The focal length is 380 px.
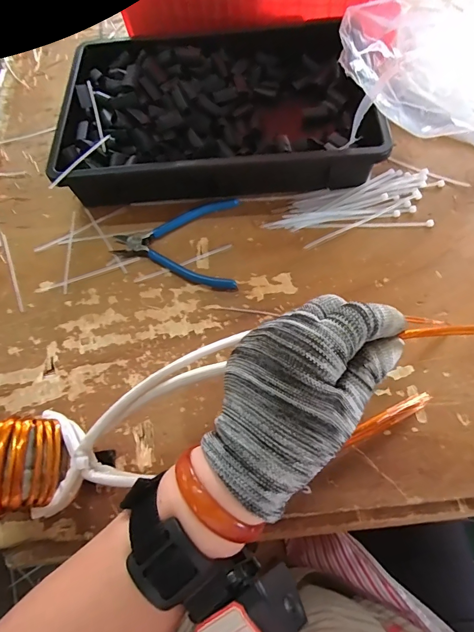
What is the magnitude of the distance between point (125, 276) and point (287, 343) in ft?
0.914

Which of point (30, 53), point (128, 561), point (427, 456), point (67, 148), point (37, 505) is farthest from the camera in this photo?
point (30, 53)

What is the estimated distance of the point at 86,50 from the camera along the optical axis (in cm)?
50.0

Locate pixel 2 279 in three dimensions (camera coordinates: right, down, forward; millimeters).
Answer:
(-268, -41, 431)

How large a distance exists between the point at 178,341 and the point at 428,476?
10.00 inches

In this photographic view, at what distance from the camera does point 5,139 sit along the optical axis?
530 millimetres

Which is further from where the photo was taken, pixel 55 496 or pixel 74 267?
pixel 74 267

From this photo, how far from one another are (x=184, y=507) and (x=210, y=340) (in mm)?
199

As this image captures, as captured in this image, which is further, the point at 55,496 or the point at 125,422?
the point at 125,422

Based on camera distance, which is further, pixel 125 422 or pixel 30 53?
pixel 30 53

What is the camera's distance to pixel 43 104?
0.557 m

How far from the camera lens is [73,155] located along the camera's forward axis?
16.98 inches

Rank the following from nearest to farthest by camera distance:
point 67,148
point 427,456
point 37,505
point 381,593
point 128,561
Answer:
point 128,561
point 37,505
point 427,456
point 381,593
point 67,148

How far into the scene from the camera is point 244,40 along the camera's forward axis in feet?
1.644

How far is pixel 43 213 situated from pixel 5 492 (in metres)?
0.339

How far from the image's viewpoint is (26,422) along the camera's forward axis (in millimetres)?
273

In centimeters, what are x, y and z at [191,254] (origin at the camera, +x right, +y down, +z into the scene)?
(-5.2, -6.9, 42.6)

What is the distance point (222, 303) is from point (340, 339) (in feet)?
0.714

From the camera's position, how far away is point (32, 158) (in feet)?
1.677

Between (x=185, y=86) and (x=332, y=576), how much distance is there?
601mm

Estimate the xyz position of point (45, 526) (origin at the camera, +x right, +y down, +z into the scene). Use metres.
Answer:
(-0.161, 0.178, 0.320)

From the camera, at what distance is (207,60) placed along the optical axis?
0.495 metres

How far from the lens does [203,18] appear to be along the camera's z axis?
52.9 centimetres
